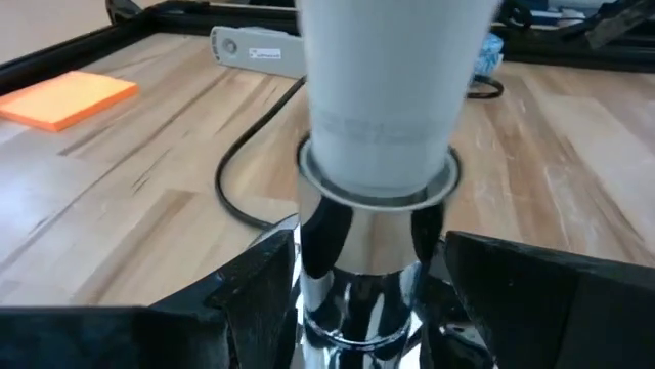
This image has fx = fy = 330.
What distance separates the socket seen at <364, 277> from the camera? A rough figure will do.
about 8 centimetres
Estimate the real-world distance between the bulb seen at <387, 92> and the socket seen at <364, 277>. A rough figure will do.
about 5 centimetres
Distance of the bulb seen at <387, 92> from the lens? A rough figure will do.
about 6 centimetres
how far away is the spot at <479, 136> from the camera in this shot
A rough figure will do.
about 24 centimetres
